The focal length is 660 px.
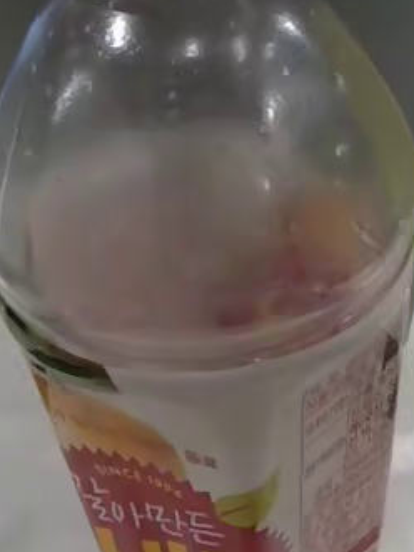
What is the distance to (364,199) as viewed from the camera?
8.2cm

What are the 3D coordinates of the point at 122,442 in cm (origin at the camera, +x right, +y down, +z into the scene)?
(-1.2, 2.4, 9.8)

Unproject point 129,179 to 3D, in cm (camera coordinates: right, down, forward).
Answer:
(-0.9, -1.1, 7.5)

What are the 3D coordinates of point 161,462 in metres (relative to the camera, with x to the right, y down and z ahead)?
(-0.007, 0.027, 0.098)

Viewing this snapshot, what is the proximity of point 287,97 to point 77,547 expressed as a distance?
186 mm

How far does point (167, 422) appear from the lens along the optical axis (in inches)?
3.53

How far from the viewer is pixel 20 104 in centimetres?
8.4

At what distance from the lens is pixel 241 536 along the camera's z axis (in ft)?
0.352

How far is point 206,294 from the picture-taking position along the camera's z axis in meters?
0.077

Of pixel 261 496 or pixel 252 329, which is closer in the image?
pixel 252 329

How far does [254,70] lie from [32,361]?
0.169 ft

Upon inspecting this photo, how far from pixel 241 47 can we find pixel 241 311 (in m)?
0.031

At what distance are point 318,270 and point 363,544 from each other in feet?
0.274

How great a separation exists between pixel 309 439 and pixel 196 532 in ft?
0.092

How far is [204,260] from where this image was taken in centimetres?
7.6

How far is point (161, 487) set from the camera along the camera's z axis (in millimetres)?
104

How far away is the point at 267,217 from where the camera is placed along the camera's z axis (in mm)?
76

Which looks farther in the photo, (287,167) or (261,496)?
(261,496)

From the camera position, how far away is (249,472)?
0.096m

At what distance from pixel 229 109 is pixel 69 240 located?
25 mm
